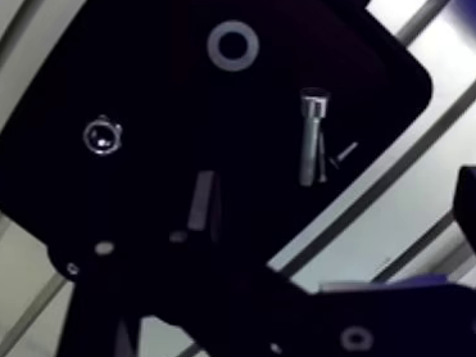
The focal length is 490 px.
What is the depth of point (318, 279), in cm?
28.2
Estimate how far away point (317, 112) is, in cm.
22.4
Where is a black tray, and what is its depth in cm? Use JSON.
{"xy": [163, 9], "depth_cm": 21.5}
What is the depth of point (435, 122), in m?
0.252
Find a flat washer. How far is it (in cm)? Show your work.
Pixel: (231, 44)
Edges: (233, 19), (233, 72)
Apparent size = 72 - 19 = 53 px
Physical size ≈ 2.4 cm
Distance = focal length * physical size / apparent size = 490 * 2.4 / 53 = 22.2 cm
